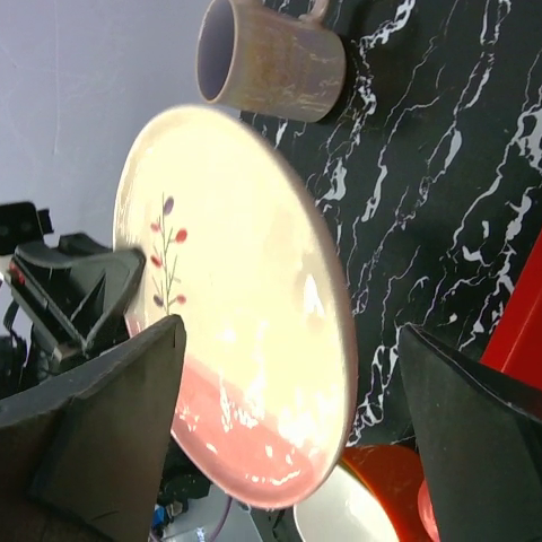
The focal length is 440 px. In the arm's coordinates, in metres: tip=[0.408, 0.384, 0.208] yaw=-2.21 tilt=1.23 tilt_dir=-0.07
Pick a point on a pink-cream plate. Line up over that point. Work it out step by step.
Pink-cream plate: at (226, 225)
Where the gripper would land: (335, 330)
Gap right in the picture ≈ -0.063 m
Gap up in the picture ≈ 0.046 m
Picture right, in the arm's axes = (cos(yaw), sin(yaw)) = (cos(-2.21), sin(-2.21)) = (-0.597, -0.803)
Picture up, in the arm's axes = (-sin(yaw), cos(yaw)) = (0.803, -0.597)
Move = gap right * picture right + gap up * picture up = -0.063 * (-0.597, -0.803) + 0.046 * (0.803, -0.597) = (0.075, 0.023) m
New position = tip + move = (0.408, 0.384) + (0.075, 0.023) = (0.483, 0.407) m
Length of the move = sqrt(0.075^2 + 0.023^2) = 0.078 m
Lined up already (within 0.02 m)? 0.078 >= 0.02, so no
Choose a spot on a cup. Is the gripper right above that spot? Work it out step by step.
Cup: at (267, 62)
Where the gripper would land: (335, 330)
Gap right in the picture ≈ -0.177 m
Gap up in the picture ≈ 0.203 m
Picture right, in the arm's axes = (cos(yaw), sin(yaw)) = (cos(-2.21), sin(-2.21)) = (-0.597, -0.803)
Picture up, in the arm's axes = (-sin(yaw), cos(yaw)) = (0.803, -0.597)
Move = gap right * picture right + gap up * picture up = -0.177 * (-0.597, -0.803) + 0.203 * (0.803, -0.597) = (0.269, 0.021) m
New position = tip + move = (0.408, 0.384) + (0.269, 0.021) = (0.677, 0.405) m
Length of the move = sqrt(0.269^2 + 0.021^2) = 0.270 m
Lined up (within 0.02 m)? 0.270 >= 0.02, so no
